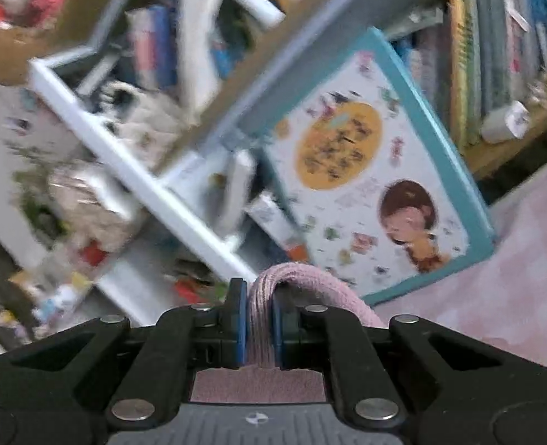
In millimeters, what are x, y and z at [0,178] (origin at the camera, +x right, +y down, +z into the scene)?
(-998, -143, 1273)

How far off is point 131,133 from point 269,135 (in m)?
0.214

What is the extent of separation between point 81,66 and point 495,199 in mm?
713

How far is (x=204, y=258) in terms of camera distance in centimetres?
65.2

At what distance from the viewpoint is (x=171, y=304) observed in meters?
1.027

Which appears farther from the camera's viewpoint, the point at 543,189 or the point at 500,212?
the point at 500,212

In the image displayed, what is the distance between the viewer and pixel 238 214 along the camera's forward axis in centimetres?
63.8

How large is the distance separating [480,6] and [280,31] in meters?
0.253

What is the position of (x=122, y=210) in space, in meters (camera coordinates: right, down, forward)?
(-0.257, -0.018, 0.674)

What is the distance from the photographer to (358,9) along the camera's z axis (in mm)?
547

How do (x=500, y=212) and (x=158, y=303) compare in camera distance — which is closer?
(x=500, y=212)

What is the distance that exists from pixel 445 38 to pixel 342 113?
0.563 ft

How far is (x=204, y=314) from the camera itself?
0.095m

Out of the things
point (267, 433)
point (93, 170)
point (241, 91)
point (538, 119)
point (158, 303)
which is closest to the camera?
point (267, 433)

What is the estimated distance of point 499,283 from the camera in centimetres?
34.0

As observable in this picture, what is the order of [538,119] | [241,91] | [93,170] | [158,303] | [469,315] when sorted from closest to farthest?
1. [469,315]
2. [538,119]
3. [241,91]
4. [93,170]
5. [158,303]

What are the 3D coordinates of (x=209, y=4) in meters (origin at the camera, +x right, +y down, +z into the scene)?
(-0.074, -0.255, 0.436)

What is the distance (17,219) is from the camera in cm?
135.4

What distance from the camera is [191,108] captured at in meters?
0.503

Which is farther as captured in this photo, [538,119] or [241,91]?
[241,91]

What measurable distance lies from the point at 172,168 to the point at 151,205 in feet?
0.239

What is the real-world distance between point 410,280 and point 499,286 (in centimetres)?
12.6

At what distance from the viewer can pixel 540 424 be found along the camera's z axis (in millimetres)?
49
